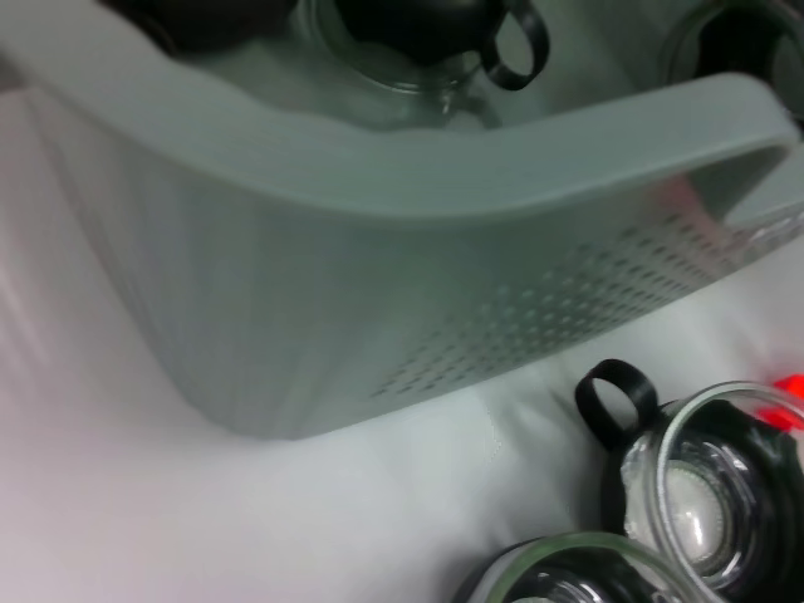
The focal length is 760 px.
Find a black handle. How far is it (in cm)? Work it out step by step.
Location: (623, 376)
Edge pixels: (593, 370), (640, 431)
Span in the image = sqrt((640 - 593)**2 + (431 - 370)**2) = 77 px
Actual span ~ 2.6 cm
Distance from the camera = focal length * actual span / span in the image = 760 * 2.6 / 77 = 25.7 cm
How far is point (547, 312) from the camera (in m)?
0.187
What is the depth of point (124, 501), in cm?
23.5
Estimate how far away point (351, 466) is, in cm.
25.4
